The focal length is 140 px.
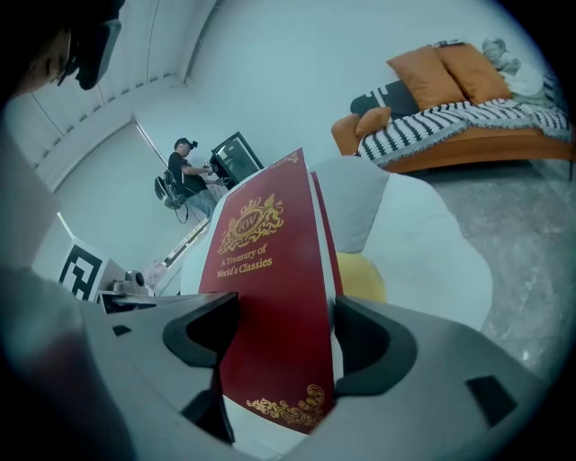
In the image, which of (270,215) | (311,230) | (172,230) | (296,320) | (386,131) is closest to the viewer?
(296,320)

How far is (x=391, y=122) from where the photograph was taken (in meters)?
0.61

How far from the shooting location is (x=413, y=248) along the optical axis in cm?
18.3

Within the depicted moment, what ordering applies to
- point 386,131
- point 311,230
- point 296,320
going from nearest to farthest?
point 296,320
point 311,230
point 386,131

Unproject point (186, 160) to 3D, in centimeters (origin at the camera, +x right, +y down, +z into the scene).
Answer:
(-133.3, -90.2, 145.7)

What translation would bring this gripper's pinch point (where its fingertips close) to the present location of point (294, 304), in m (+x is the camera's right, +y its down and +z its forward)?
(0.011, -0.009, -0.034)

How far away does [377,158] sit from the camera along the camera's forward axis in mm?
602

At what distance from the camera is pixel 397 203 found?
0.832 ft

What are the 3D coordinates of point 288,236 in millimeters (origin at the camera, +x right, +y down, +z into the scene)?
(1, 6, 99)

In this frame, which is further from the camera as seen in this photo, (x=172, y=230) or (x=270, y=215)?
(x=172, y=230)

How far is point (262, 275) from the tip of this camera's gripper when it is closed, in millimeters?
25

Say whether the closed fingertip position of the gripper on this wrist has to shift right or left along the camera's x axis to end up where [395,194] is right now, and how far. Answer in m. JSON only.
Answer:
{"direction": "right", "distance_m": 0.265}

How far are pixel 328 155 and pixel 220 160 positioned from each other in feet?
4.45

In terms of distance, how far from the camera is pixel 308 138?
1452 millimetres

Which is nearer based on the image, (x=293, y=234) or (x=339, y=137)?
(x=293, y=234)

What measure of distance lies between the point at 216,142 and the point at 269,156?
775 mm

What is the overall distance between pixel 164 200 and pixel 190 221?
0.49 metres

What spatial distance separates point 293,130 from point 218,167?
112.3 cm

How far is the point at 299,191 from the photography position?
112 mm

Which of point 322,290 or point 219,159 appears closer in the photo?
point 322,290

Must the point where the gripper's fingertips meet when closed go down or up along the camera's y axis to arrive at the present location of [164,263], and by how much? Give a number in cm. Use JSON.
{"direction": "down", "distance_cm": 41.6}

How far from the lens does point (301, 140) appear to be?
1.52 meters

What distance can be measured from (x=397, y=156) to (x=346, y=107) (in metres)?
0.90

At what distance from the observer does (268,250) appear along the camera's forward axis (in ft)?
0.33

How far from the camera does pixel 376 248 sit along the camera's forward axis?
0.762 ft

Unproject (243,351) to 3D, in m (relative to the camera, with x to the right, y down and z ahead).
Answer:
(-0.029, 0.081, 0.069)

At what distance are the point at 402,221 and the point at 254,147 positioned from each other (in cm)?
204.6
